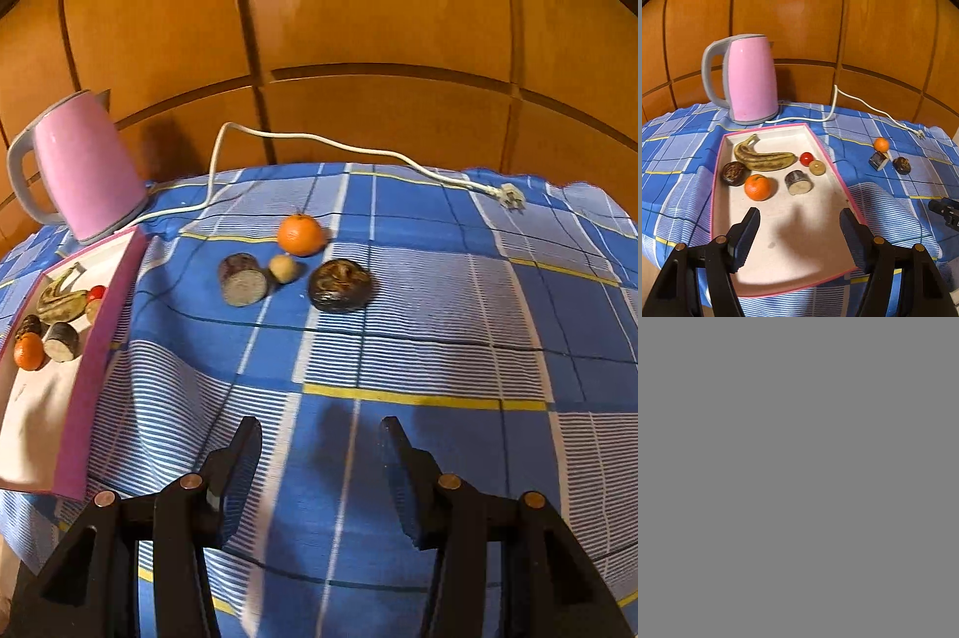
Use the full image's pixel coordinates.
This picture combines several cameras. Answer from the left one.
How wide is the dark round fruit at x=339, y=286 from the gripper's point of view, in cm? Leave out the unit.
5.0
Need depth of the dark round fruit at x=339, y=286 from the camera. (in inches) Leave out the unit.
8.1
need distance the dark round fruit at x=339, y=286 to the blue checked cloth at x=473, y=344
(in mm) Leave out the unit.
102
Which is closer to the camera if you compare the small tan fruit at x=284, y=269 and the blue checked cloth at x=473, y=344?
blue checked cloth
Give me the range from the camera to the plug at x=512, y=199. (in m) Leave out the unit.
0.291
